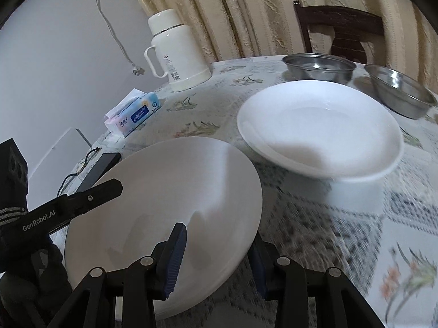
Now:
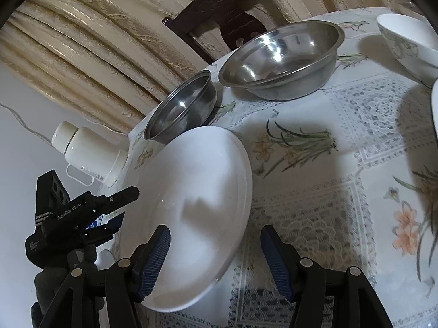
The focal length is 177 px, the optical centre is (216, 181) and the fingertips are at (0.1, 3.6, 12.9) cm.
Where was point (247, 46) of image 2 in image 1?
[381, 68]
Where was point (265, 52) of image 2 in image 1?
[389, 79]
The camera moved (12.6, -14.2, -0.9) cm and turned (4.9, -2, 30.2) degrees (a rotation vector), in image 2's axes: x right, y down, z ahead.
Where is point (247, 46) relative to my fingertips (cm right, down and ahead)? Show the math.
Match in image 1: (381, 68)
Lens distortion: too large to triangulate
Estimated depth ≈ 19.3 cm
Right of the camera ≈ 4.4 cm
Down from the camera ≈ -19.1 cm
From the fingertips = (right, down, depth) − fingertips = (4.4, -19.1, 19.3) − (0.1, 3.6, 12.9) = (4.3, -22.7, 6.4) cm
Is that point where the fingertips would close? no
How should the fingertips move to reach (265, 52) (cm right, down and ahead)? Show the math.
Match in image 1: (389, 79)
Lens distortion: too large to triangulate
Estimated depth ≈ 18.7 cm
Right of the camera ≈ 6.6 cm
Down from the camera ≈ -17.7 cm
From the fingertips = (right, down, depth) − fingertips = (6.6, -17.7, 18.7) − (0.1, 3.6, 12.9) = (6.5, -21.3, 5.8) cm
Is that point where the fingertips would close? no
